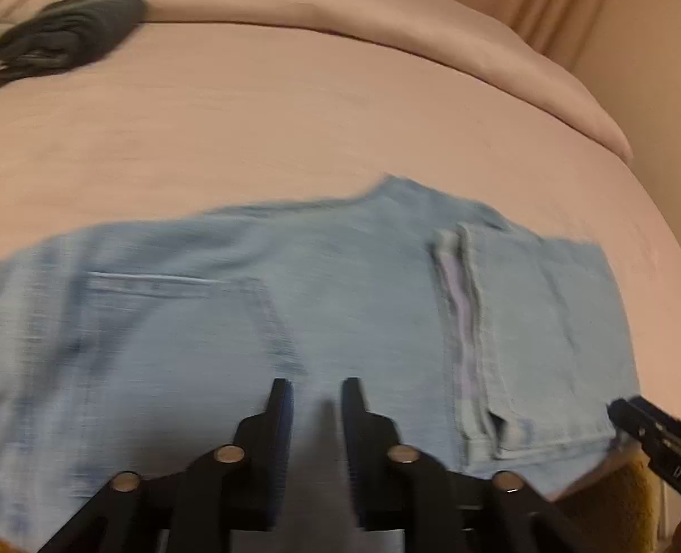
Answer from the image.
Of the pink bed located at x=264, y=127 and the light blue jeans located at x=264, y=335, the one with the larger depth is the pink bed.
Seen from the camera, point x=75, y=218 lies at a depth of 17 cm.
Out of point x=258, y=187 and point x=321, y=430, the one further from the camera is point x=258, y=187.
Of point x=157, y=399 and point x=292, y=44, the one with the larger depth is point x=292, y=44.
